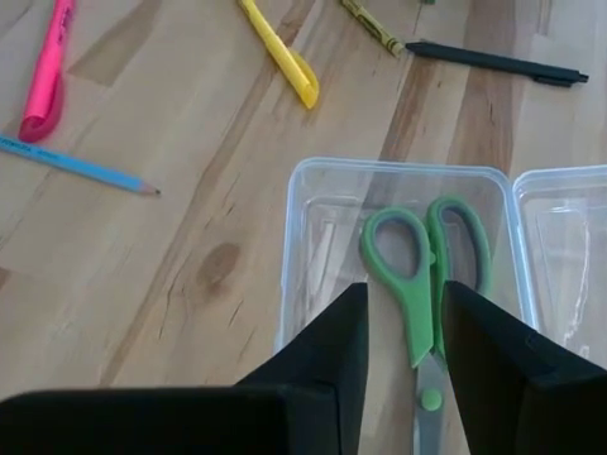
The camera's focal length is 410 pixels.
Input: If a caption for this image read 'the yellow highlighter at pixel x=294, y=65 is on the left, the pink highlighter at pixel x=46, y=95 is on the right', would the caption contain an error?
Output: yes
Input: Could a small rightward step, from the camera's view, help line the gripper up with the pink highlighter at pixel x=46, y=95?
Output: no
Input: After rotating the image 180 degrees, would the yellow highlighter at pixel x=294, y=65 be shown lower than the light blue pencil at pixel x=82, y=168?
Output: yes
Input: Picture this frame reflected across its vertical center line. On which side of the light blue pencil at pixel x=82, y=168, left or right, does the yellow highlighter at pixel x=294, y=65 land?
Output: left
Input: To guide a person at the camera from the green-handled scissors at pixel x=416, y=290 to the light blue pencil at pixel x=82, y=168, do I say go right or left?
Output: left
